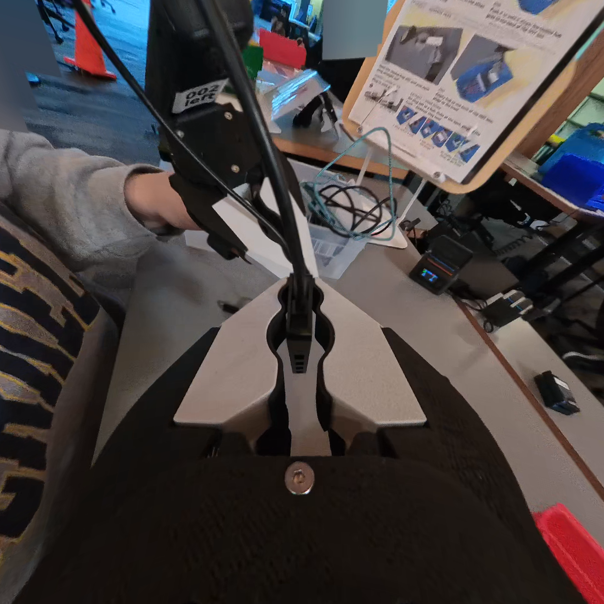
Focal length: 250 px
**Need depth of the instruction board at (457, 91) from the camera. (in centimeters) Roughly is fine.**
46 cm from the camera.

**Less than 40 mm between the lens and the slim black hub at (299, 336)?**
No.

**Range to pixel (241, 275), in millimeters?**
I'd say 402 mm.

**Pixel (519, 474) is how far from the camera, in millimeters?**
Roughly 324 mm from the viewpoint.

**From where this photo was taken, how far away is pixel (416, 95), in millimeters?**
Maybe 488 mm.

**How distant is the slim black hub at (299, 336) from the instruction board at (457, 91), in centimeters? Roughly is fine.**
It comes to 60 cm.

